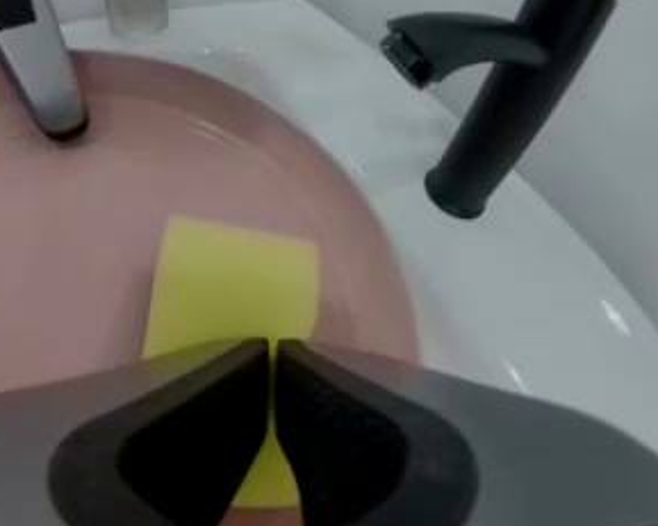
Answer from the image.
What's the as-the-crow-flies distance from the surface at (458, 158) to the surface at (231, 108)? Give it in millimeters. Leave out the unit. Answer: 138
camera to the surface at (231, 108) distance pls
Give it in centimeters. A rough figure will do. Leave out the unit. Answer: 15
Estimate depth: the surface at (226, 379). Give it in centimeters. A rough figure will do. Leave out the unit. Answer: 9
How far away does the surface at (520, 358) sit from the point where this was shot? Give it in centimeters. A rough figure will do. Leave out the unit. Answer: 19
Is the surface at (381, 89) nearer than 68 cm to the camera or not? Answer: yep
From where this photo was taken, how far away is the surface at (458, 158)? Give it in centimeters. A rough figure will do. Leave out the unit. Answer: 20
